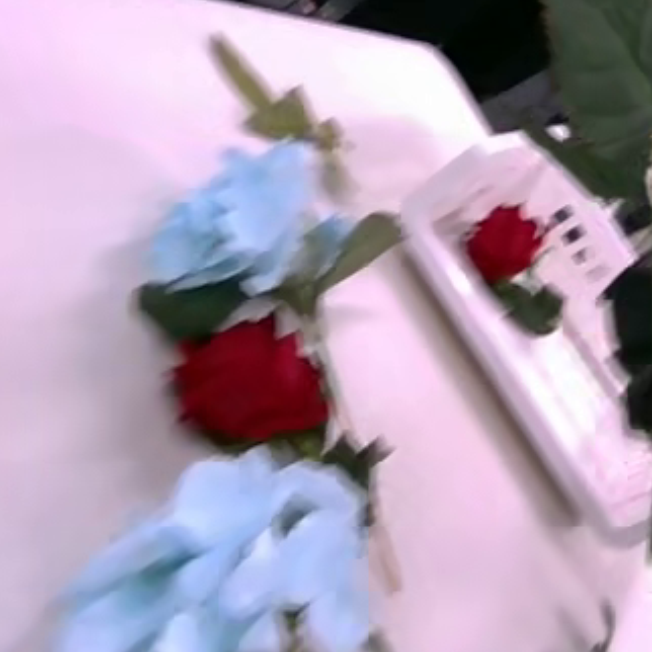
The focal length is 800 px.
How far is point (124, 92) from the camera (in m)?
0.520
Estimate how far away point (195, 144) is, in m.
0.553
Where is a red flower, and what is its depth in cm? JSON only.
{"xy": [250, 381], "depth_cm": 40.6}
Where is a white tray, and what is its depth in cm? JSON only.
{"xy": [567, 393], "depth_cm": 82.0}
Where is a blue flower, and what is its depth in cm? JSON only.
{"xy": [203, 606], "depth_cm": 28.2}
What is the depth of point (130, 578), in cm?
30.6
